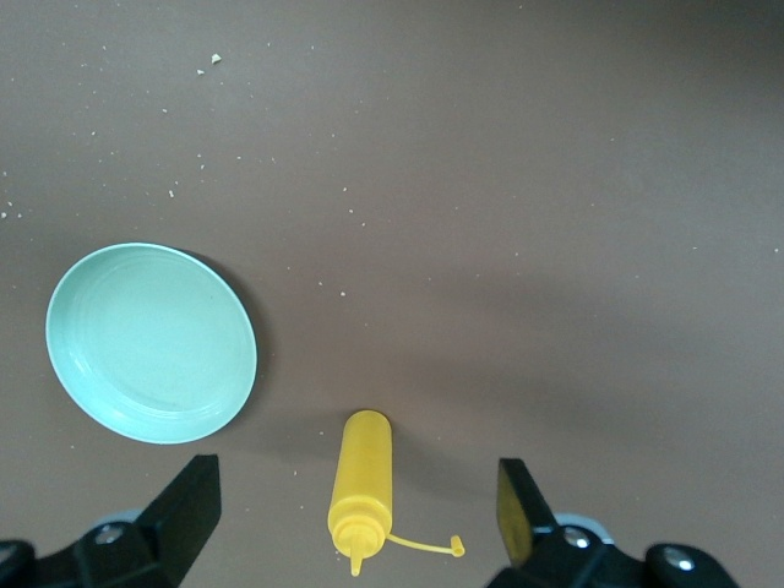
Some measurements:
end effector tip to the mint-green plate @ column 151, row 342 distance (centimeters)	37.3
claw alignment to the yellow bottle (centimeters; positive means left and down)	[+1.3, +11.4]
forward distance from the fingertips along the approach axis to the yellow bottle (centimeters)	16.5
